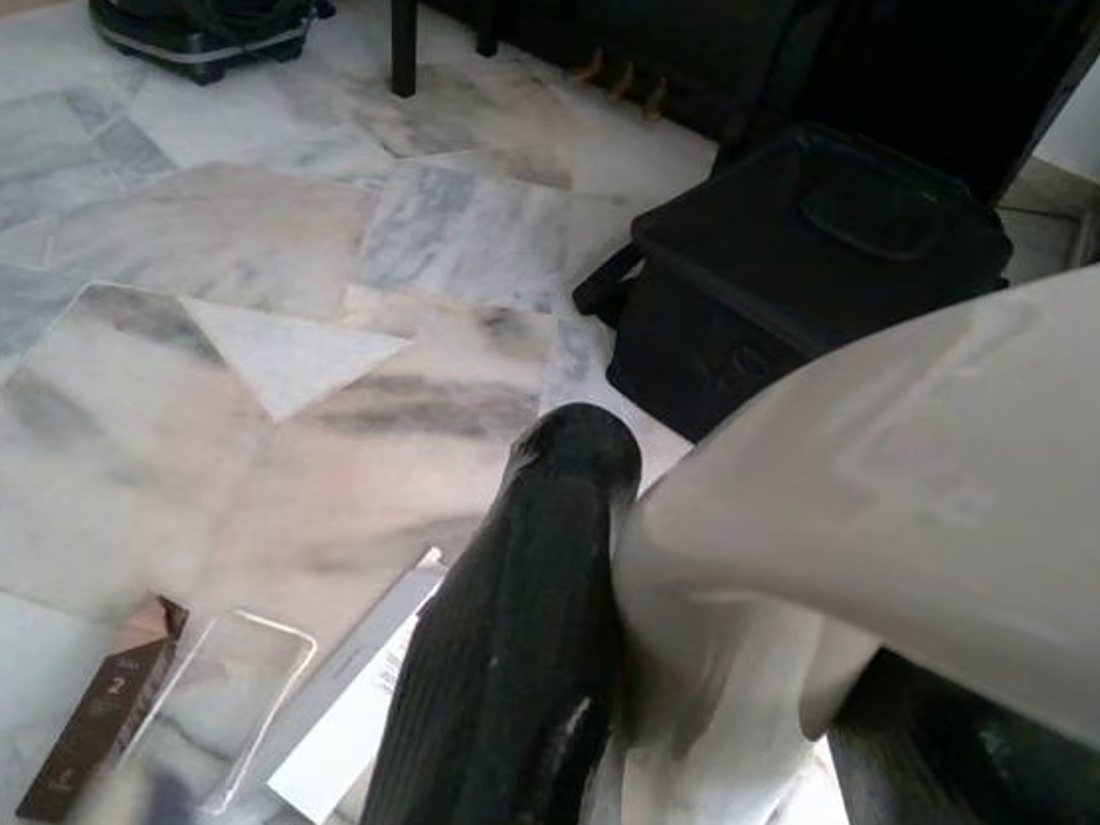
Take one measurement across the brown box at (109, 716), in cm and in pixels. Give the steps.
Actual span ≈ 5.2 cm
Endpoints: (81, 700), (134, 731)
Apparent span = sqrt((134 - 81)^2 + (731 - 700)^2) = 61 px
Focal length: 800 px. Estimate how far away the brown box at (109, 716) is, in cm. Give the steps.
Depth = focal length * actual span / apparent span = 800 * 5.2 / 61 = 68.2 cm
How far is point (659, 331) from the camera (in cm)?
99.2
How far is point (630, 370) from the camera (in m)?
1.06
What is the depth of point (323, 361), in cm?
102.6
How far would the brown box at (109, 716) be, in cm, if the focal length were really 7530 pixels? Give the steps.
Depth = focal length * actual span / apparent span = 7530 * 5.2 / 61 = 641.9 cm
